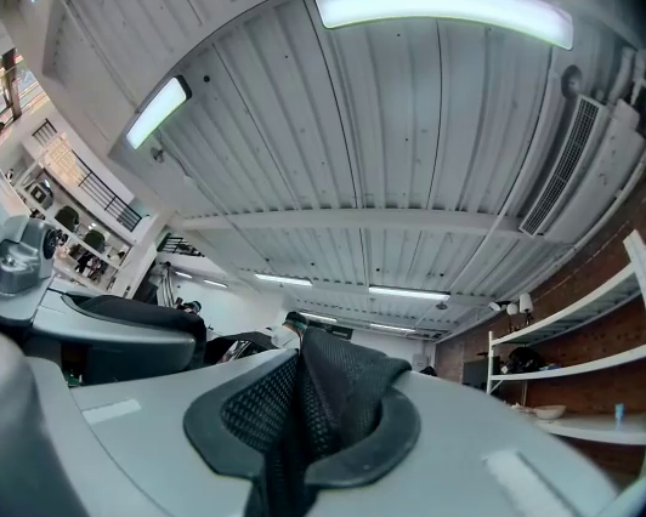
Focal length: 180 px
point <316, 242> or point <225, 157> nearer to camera point <225, 157>
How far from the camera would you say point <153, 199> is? roughly 2.53m
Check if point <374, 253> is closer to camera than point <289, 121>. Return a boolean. false
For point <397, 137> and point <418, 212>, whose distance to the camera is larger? point <418, 212>
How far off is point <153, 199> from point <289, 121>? roughly 3.13m
